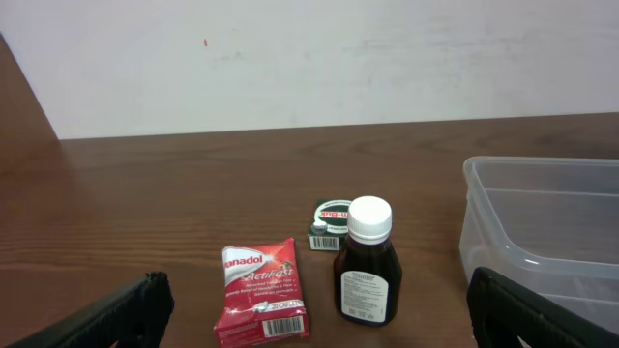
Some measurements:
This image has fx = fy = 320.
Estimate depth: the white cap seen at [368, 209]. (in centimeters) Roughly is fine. 21 cm.
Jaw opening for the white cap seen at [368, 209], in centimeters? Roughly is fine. 3 cm.
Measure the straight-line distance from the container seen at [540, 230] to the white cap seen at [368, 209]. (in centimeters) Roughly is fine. 23 cm.
